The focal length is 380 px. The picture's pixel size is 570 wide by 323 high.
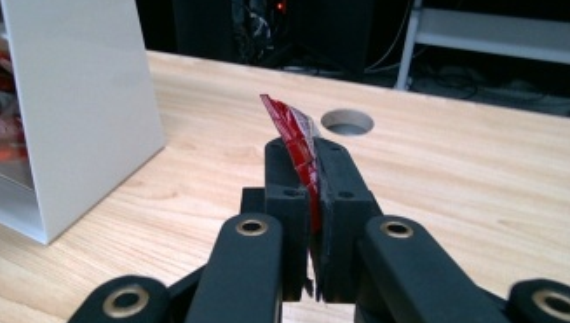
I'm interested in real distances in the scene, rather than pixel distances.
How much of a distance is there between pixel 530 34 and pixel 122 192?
178.5cm

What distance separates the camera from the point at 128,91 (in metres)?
0.274

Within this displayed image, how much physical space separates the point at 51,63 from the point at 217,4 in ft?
4.033

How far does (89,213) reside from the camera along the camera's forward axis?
26.6 cm

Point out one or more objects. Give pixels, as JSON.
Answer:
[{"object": "red packet", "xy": [298, 133]}]

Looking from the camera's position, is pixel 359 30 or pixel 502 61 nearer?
pixel 359 30

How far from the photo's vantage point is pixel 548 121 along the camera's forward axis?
0.368m

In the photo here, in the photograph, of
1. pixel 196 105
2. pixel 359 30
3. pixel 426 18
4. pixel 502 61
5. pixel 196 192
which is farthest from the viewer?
pixel 502 61

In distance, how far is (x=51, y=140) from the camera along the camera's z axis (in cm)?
22.5

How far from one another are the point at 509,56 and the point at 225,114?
6.599 ft

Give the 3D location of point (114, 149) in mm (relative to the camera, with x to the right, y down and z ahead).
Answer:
(-127, -9, 276)

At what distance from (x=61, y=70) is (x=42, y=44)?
1.9 centimetres

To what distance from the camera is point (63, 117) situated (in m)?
0.229

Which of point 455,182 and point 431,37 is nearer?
point 455,182

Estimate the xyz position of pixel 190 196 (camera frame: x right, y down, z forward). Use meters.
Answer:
(-0.071, 0.026, 0.282)

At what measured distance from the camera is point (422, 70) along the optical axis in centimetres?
205.2

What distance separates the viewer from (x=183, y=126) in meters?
0.360

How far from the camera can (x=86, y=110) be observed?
24.4 cm
